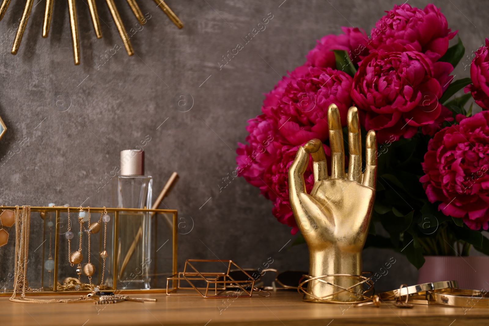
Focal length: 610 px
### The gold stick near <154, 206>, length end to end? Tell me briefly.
Somewhere around 14.6 centimeters.

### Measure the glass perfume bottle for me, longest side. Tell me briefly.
My estimate is 15.7 centimeters.

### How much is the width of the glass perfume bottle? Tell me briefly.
It's about 3.5 centimeters across.

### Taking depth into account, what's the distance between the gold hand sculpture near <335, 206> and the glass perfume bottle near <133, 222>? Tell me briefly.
Looks like 22.9 centimeters.

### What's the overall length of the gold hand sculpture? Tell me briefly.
Roughly 19.4 centimeters.

